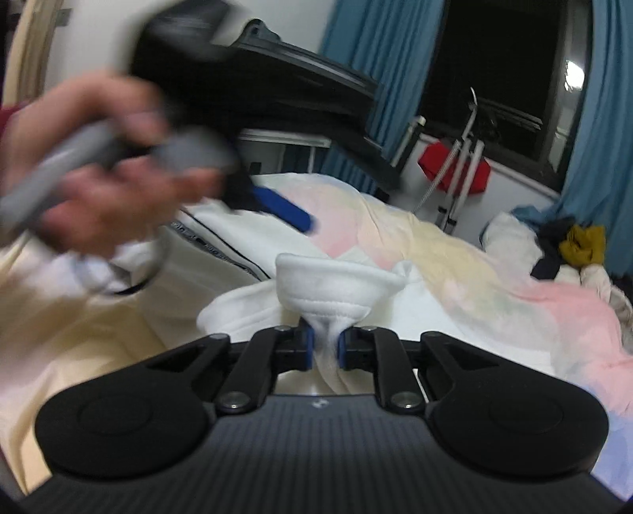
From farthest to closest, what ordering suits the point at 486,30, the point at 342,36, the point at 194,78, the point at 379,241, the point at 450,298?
the point at 342,36 → the point at 486,30 → the point at 379,241 → the point at 450,298 → the point at 194,78

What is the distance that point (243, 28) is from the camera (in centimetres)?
143.1

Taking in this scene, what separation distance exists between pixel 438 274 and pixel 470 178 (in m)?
1.006

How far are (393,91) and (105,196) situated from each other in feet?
6.446

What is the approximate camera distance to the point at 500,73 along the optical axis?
1.367 metres

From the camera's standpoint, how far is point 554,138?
4.119ft

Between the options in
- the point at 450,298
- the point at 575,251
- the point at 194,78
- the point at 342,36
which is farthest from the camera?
the point at 342,36

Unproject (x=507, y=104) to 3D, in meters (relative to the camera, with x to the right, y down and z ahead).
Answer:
(1.166, -0.926, 1.407)

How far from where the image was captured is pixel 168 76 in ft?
0.384

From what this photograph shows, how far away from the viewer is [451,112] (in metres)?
1.649

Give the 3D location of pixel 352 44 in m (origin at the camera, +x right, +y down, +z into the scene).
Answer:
(0.223, -1.548, 1.792)

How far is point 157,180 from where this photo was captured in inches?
4.84

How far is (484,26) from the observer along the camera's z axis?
129.8cm

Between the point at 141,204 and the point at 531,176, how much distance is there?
1.840 m

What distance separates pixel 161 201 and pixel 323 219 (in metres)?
0.455

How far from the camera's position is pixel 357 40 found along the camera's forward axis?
1.786 meters

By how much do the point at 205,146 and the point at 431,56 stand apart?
1986 mm

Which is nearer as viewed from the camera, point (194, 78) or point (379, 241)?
point (194, 78)

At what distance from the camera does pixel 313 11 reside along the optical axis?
170.5cm

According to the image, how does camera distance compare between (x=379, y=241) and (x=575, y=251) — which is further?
(x=575, y=251)

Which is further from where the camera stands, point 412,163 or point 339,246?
point 412,163

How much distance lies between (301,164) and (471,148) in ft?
4.414

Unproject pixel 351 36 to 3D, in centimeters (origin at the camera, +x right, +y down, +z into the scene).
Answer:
(22.2, -161.8, 177.1)
